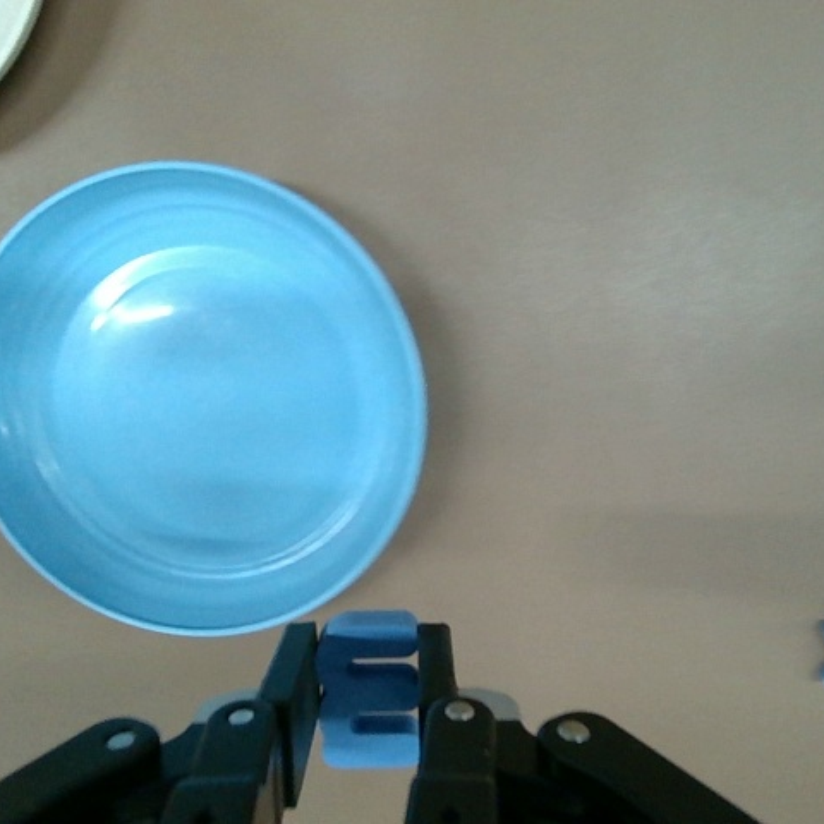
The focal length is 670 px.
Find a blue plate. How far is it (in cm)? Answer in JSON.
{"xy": [191, 390], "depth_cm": 29.4}
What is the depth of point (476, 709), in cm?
11.7
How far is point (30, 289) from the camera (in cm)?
27.9
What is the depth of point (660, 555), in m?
0.30
